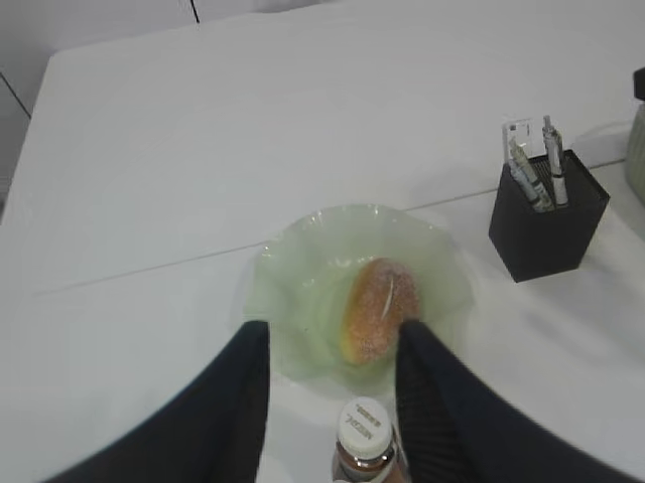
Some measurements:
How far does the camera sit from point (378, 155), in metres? about 0.688 m
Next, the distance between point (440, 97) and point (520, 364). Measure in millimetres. about 437 mm
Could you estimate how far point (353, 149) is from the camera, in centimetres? about 70.4 cm
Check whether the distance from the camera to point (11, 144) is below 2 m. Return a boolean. true
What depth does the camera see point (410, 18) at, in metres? about 0.925 m
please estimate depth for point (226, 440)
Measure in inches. about 3.0 in
